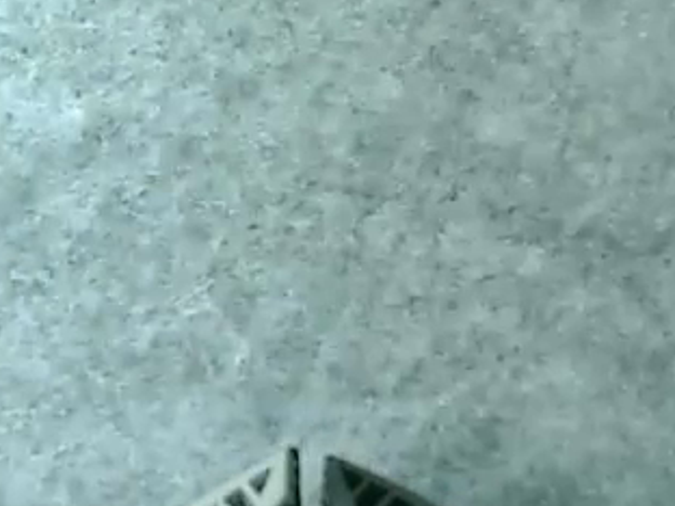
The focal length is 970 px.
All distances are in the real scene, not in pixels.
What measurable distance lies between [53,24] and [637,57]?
105 millimetres

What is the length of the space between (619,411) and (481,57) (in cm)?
6.7

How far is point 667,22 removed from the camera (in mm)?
174

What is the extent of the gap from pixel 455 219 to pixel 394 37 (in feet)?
0.120

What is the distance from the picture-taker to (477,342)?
6.20 inches

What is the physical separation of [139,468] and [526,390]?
0.063 metres

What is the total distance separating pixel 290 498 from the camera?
0.381 ft

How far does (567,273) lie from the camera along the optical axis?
0.160 m

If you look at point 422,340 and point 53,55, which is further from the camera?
point 53,55

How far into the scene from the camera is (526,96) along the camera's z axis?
0.171m

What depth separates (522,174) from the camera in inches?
6.56

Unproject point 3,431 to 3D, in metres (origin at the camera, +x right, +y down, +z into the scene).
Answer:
(-0.054, 0.029, 0.160)

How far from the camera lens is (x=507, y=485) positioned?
0.149 meters

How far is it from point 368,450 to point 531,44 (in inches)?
3.06

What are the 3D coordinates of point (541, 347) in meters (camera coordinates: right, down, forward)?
(0.033, 0.015, 0.156)

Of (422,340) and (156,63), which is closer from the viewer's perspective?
(422,340)

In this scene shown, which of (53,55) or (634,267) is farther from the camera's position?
(53,55)

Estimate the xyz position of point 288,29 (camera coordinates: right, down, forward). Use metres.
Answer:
(-0.009, -0.040, 0.180)

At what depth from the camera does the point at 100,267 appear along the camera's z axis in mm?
168

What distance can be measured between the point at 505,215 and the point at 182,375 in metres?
0.060

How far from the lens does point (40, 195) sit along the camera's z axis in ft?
0.569
